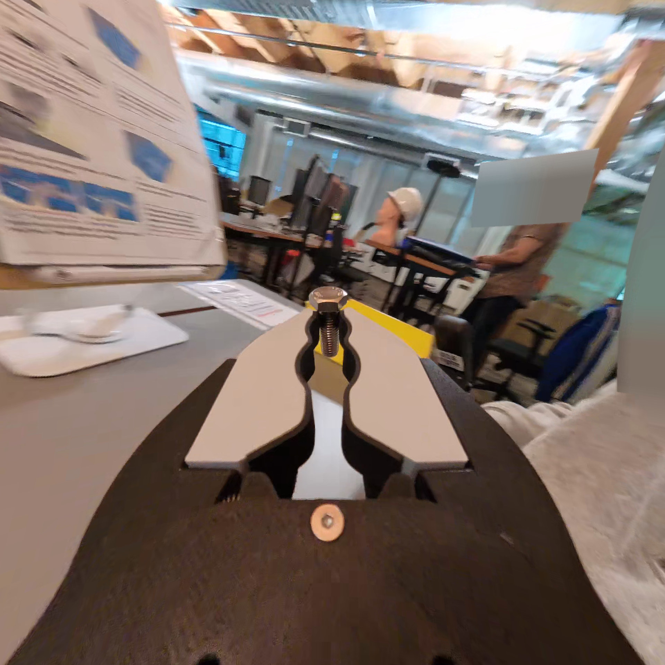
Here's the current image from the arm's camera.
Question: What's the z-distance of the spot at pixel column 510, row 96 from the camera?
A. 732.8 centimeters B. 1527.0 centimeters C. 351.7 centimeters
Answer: C

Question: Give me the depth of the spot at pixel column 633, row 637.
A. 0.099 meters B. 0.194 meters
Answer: B

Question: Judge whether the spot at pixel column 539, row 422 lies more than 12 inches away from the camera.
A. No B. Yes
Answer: B

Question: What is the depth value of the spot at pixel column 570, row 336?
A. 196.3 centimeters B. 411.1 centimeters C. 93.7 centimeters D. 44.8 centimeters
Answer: A

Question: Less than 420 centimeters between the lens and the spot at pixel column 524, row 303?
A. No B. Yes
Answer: B

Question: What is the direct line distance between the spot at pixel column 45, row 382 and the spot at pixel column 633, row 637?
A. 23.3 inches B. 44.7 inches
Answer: A

